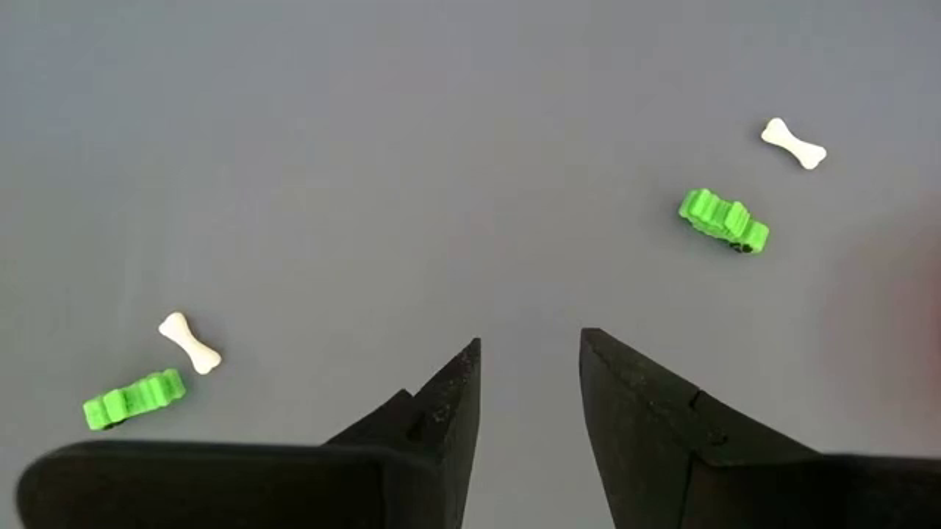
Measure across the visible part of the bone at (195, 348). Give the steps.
Physical size ≈ 2.5 cm
Opposite edges: (166, 318), (214, 368)
Apparent size = √((214 - 166)² + (368 - 318)²) = 69 px
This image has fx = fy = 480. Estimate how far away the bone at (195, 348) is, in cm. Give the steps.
Distance = focal length · physical size / apparent size = 480 · 2.5 / 69 = 17.4 cm
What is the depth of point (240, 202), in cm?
18.0
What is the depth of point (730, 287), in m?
0.186
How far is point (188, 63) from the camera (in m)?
0.182
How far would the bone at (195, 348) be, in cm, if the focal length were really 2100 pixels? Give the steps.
Distance = focal length · physical size / apparent size = 2100 · 2.5 / 69 = 76.1 cm
